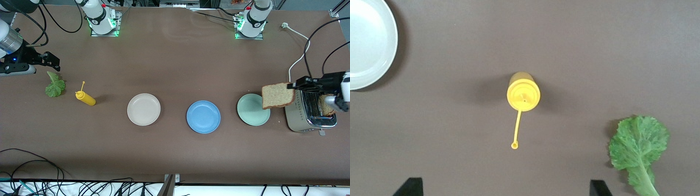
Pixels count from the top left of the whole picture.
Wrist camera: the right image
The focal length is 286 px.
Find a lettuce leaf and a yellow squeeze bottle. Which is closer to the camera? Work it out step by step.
Lettuce leaf: pixel (638, 144), depth: about 54.9 cm
Yellow squeeze bottle: pixel (523, 90), depth: about 39.8 cm
Compare the depths: 39.8 < 54.9
Answer: yellow squeeze bottle
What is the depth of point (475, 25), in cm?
53.4
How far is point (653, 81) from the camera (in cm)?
55.5
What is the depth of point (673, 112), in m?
0.56
